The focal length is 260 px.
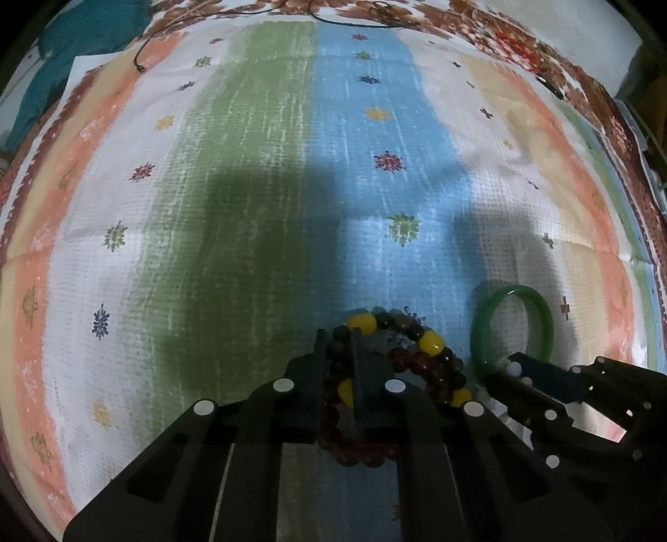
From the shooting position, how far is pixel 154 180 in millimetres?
141

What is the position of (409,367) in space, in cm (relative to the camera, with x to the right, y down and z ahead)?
(3.7, 4.9, 12.6)

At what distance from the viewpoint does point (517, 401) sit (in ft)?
0.320

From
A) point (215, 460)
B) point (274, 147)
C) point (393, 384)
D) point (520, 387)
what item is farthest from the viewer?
point (274, 147)

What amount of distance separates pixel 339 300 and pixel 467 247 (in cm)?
9.1

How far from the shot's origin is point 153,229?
13.0 cm

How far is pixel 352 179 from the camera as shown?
6.18 inches

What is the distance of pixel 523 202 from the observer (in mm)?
169

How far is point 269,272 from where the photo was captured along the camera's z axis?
132 mm

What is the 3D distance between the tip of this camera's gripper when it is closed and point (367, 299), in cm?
2.7

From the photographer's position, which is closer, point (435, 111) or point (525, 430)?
point (525, 430)

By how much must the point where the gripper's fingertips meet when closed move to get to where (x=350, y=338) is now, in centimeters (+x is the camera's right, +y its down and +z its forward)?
(0.6, -0.6, -1.7)

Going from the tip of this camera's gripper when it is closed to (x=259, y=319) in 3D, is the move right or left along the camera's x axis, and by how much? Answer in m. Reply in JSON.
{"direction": "left", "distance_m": 0.040}

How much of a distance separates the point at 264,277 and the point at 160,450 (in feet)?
0.323

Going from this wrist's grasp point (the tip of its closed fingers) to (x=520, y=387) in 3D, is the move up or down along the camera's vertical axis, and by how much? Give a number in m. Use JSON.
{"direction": "down", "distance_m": 0.024}

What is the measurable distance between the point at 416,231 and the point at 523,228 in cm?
9.9

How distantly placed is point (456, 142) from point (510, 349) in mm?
169

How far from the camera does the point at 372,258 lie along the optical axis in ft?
0.465

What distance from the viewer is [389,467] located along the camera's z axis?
10.9cm

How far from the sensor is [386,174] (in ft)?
0.531

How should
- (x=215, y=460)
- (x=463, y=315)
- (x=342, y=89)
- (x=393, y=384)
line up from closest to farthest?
(x=215, y=460), (x=393, y=384), (x=463, y=315), (x=342, y=89)

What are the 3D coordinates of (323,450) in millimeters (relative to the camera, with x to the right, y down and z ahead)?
(-8, 89, 108)

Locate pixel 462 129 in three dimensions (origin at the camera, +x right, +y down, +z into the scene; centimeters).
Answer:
(11.6, -13.6, 19.1)

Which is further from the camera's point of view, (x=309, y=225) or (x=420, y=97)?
(x=420, y=97)

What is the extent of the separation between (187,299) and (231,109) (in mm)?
159

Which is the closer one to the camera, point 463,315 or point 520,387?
point 520,387

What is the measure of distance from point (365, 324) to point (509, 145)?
0.239 meters
